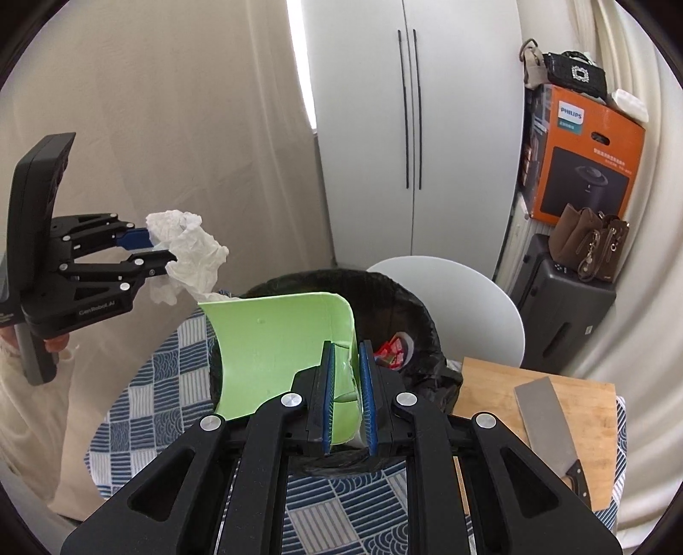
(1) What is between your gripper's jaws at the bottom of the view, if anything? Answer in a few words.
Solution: A curved light green plastic piece
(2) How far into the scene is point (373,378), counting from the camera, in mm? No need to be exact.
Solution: 88
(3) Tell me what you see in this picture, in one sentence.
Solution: My gripper holds a curved light green plastic piece over a black-lined bin while another hand-held gripper holds crumpled white tissue, with a cleaver on a wooden board, white cabinet doors, an orange box and bags around them.
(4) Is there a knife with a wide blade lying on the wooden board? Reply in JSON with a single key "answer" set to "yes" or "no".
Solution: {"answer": "yes"}
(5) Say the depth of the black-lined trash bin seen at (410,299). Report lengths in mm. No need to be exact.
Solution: 285
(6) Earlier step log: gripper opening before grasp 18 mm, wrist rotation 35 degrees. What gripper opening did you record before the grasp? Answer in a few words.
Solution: 18 mm
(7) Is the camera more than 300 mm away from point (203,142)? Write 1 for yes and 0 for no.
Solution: 1
